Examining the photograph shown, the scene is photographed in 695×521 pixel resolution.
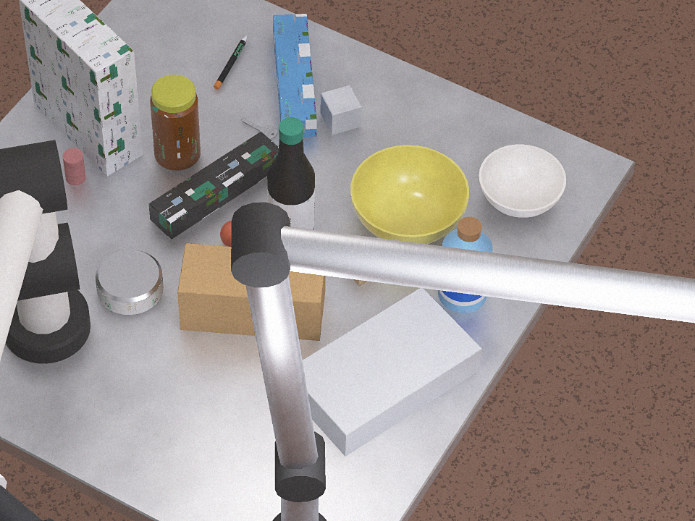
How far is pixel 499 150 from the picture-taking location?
2.775 m

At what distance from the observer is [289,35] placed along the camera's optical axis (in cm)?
290.5

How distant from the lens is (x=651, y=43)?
393.8 centimetres

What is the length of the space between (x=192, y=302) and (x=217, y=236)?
0.548 feet

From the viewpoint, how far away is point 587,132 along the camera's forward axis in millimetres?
3799

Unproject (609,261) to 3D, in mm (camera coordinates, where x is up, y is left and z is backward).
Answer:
(-2, -455, -3619)

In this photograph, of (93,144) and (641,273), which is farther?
(93,144)

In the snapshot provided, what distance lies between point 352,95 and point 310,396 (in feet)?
1.626

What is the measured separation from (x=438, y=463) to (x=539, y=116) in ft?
4.632

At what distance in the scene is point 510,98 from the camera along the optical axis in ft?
12.621

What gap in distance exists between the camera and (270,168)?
260.9 centimetres

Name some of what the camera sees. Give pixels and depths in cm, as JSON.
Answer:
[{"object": "key", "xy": [264, 129], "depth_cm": 284.0}, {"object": "block", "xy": [341, 110], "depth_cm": 281.2}]

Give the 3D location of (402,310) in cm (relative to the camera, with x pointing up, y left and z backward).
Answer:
(-6.3, -6.9, -260.4)

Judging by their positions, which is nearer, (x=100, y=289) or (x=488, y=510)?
(x=100, y=289)

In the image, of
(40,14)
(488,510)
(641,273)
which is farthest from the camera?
(488,510)

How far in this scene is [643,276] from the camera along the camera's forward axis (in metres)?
1.989

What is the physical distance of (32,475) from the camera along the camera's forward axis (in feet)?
10.932

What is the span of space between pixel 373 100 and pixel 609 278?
0.955 metres
